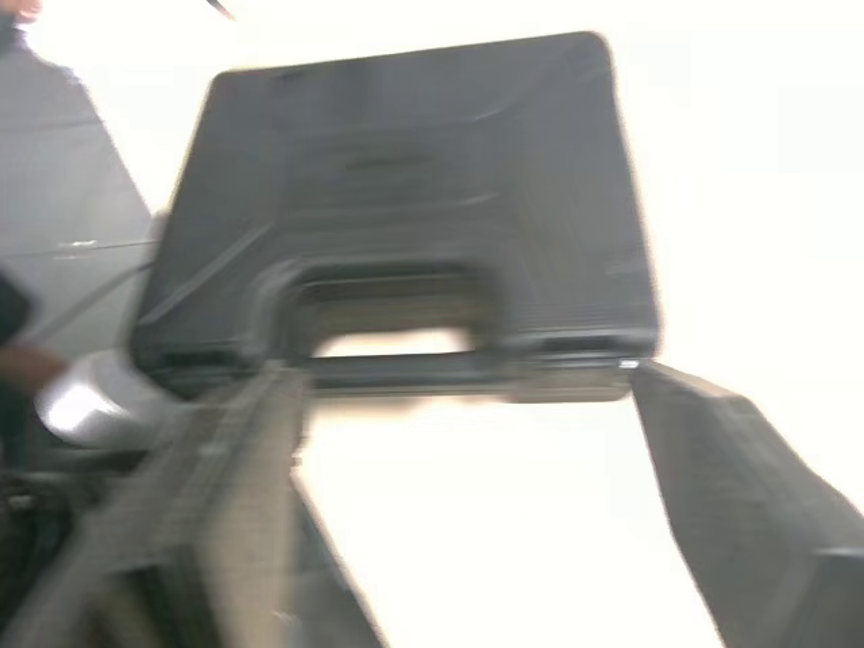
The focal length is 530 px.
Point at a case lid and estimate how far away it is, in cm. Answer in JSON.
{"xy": [439, 188], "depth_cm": 22.0}
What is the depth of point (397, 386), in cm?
20.3
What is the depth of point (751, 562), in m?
0.07
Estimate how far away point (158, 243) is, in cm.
23.4
